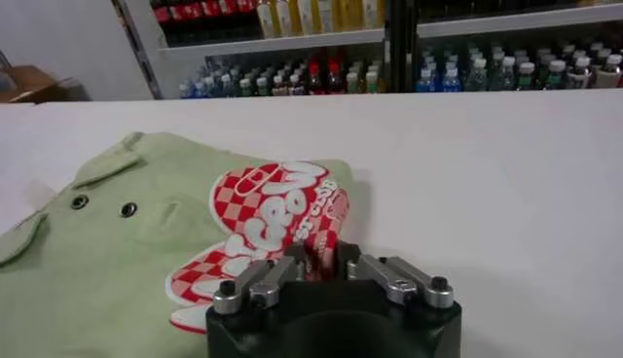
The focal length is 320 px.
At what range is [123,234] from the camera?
271 mm

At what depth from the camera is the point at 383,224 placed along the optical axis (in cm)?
24.8

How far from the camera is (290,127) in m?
0.396

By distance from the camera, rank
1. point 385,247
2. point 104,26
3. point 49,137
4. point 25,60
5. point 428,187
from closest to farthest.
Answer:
point 385,247 < point 428,187 < point 49,137 < point 104,26 < point 25,60

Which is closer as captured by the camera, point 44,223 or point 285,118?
point 44,223

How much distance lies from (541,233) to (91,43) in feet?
8.834

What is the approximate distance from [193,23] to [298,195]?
1232 millimetres

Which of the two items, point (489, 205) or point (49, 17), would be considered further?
point (49, 17)

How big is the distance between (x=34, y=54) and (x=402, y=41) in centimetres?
269.1

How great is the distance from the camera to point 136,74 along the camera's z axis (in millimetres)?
2185

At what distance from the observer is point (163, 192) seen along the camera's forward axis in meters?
0.304

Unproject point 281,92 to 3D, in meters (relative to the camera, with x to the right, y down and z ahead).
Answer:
(-0.130, -0.351, 1.257)

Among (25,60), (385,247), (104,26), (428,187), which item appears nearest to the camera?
(385,247)

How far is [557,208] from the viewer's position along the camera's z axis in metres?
0.235

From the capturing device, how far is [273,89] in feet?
4.130

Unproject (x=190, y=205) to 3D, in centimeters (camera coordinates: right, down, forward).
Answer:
(-11.0, 2.0, 28.4)

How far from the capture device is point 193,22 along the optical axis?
1210 millimetres

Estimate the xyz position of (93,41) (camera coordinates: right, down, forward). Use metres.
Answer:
(-1.460, -0.935, 2.110)

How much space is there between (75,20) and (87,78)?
1.340 ft

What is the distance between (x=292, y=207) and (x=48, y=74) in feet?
9.991

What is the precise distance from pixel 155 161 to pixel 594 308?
384 millimetres

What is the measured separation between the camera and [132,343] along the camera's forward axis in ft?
0.638

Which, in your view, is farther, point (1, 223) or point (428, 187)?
point (1, 223)
